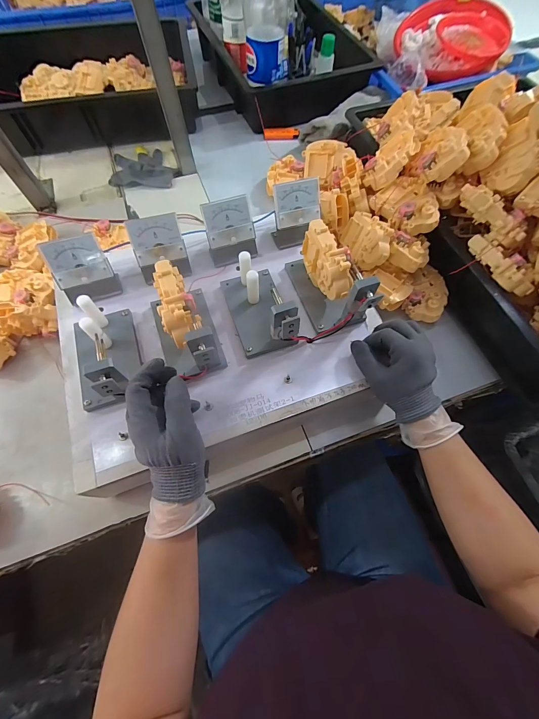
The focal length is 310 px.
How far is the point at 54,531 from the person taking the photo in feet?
1.232

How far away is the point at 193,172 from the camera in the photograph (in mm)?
648

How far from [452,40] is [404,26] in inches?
4.85

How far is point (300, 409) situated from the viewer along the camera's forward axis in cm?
36.3

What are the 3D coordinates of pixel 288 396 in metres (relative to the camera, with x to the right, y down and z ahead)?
(0.023, 0.043, 0.368)

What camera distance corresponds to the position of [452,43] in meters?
0.713

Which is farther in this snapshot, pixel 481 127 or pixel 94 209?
pixel 94 209

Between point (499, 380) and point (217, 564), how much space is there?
50.0cm

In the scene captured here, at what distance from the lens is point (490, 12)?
736 mm

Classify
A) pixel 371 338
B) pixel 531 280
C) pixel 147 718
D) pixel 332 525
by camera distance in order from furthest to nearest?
pixel 332 525, pixel 531 280, pixel 371 338, pixel 147 718

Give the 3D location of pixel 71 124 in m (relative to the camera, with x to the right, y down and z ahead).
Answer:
(-0.486, -0.576, 0.771)

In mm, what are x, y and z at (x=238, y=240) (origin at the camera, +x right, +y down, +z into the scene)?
(-42, -163, 429)

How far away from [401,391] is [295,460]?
0.163 meters

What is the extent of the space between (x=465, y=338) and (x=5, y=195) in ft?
3.001

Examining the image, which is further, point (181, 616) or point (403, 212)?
point (403, 212)

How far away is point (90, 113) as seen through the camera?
650mm

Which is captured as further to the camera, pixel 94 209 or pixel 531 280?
pixel 94 209

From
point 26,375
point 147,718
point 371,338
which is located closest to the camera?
point 147,718

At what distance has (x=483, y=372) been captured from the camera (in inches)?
18.59

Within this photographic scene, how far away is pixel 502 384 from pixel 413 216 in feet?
0.889

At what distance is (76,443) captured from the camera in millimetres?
342

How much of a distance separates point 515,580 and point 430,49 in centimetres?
103.4

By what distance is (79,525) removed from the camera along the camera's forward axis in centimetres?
37.6
